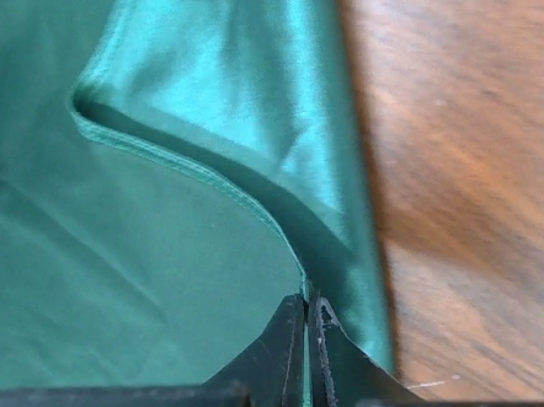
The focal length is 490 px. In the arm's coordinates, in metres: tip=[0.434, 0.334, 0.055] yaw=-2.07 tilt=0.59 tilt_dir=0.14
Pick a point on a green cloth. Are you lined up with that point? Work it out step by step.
Green cloth: pixel (169, 189)
Spot straight below the gripper: (340, 263)
Gap right in the image ≈ -0.077 m
Gap up in the image ≈ 0.018 m
Image right, in the arm's axes = (cos(yaw), sin(yaw)) = (cos(-2.07), sin(-2.07)) = (-0.479, -0.878)
Image up, in the arm's axes = (-sin(yaw), cos(yaw)) = (0.878, -0.479)
Move = gap right · image right + gap up · image up = -0.077 · (-0.479, -0.878) + 0.018 · (0.878, -0.479) = (0.053, 0.059) m
Target = tip + move = (0.434, 0.334) + (0.053, 0.059) = (0.487, 0.393) m
Distance to move = √(0.053² + 0.059²) = 0.079 m
Lined up (within 0.02 m)? 0.079 ≥ 0.02, so no
